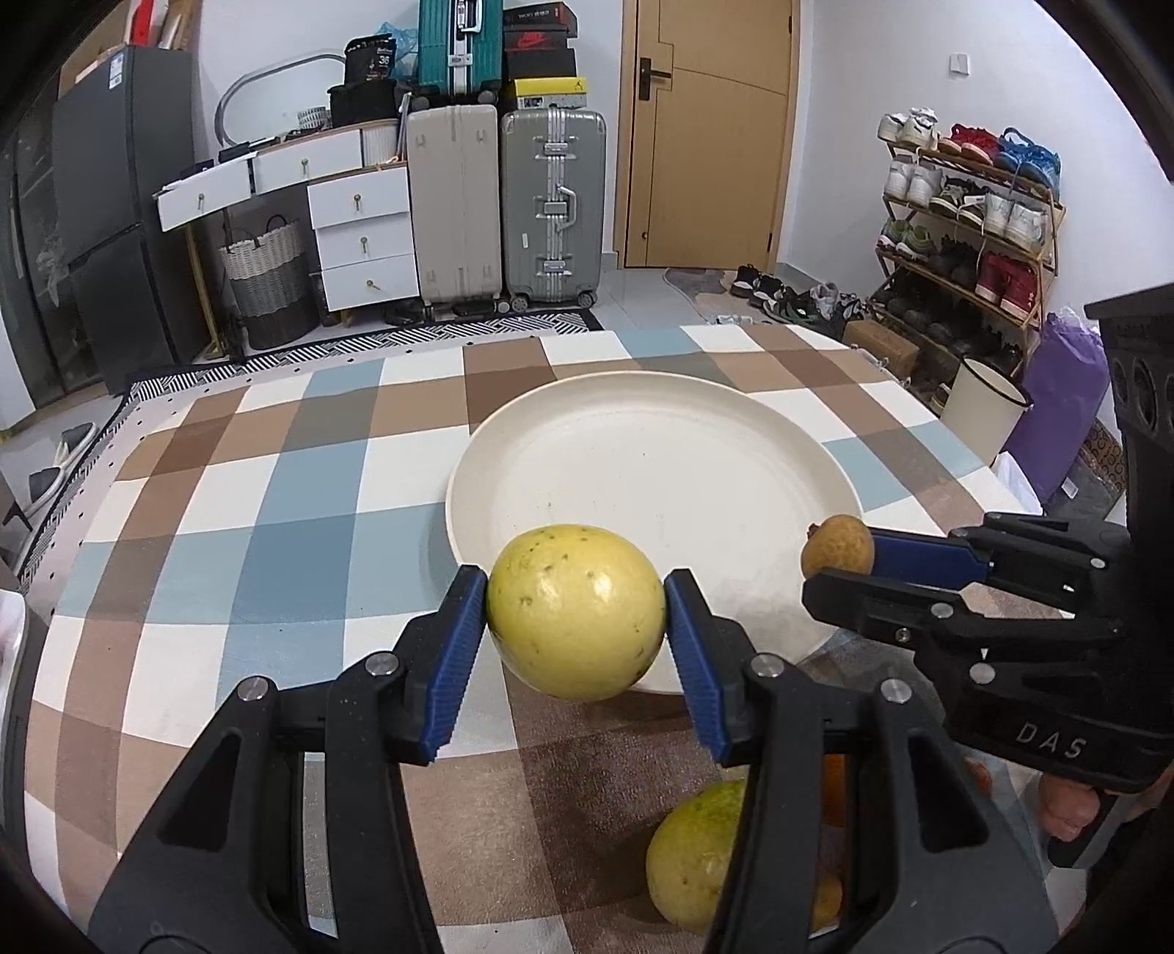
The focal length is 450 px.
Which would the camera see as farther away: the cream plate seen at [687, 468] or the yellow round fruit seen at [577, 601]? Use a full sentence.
Comparing the yellow round fruit seen at [577, 601] and the cream plate seen at [687, 468], the more distant object is the cream plate.
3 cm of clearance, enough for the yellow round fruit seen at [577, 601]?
No.
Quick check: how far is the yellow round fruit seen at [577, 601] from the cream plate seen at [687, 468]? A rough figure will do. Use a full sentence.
Going straight from the yellow round fruit seen at [577, 601] to the cream plate seen at [687, 468] covers 16 cm.
